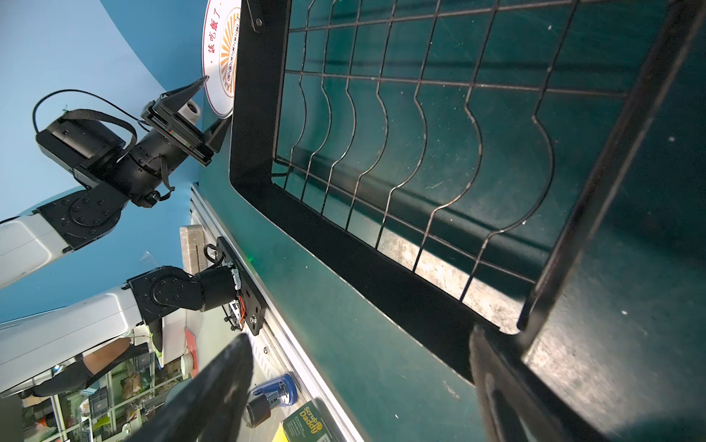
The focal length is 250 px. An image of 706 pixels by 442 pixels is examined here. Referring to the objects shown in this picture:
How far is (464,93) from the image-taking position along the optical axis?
0.17 metres

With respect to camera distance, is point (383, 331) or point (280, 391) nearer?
point (383, 331)

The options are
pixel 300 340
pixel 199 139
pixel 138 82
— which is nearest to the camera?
pixel 300 340

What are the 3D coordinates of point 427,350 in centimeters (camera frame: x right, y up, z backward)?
(3.7, -7.0, -12.5)

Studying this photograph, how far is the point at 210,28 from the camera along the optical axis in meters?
0.38

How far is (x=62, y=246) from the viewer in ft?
1.05

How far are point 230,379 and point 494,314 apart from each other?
0.528 ft

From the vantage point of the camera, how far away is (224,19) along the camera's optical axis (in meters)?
0.37

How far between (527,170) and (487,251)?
0.05 m

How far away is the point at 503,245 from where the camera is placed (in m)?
0.16

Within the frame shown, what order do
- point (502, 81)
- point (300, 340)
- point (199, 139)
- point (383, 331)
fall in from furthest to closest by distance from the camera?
1. point (199, 139)
2. point (300, 340)
3. point (383, 331)
4. point (502, 81)

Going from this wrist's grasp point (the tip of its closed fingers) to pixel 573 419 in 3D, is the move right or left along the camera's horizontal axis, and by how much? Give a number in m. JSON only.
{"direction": "right", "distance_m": 0.048}

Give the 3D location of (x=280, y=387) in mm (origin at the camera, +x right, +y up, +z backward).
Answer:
(-106, -247, -354)

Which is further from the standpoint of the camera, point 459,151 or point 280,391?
point 280,391

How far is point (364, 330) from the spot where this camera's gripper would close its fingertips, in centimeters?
17.6

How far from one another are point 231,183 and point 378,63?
0.19 metres

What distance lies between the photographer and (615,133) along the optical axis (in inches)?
4.83

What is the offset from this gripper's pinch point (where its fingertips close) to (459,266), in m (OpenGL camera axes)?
(0.077, 0.007, -0.086)

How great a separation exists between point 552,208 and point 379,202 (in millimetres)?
122

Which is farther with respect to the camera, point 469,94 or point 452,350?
point 469,94

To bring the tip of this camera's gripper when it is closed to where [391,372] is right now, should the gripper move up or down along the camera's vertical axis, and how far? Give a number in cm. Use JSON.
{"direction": "down", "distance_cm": 9.9}

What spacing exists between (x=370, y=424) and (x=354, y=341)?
7.9cm

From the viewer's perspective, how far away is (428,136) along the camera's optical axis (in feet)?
0.61

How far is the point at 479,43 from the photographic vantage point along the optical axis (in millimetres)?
158

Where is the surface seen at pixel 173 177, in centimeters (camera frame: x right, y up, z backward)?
(-45.0, 5.8, -61.4)

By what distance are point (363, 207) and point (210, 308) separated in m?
0.35

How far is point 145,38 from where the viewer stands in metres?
0.47
